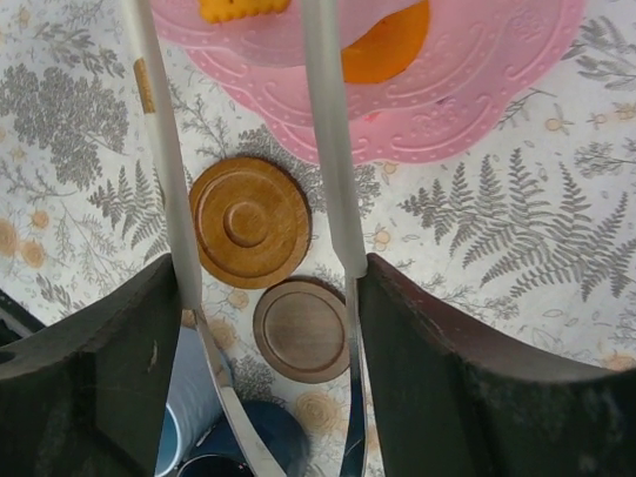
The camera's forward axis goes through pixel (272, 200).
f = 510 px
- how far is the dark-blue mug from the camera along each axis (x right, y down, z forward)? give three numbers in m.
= 0.006, 0.191, 0.410
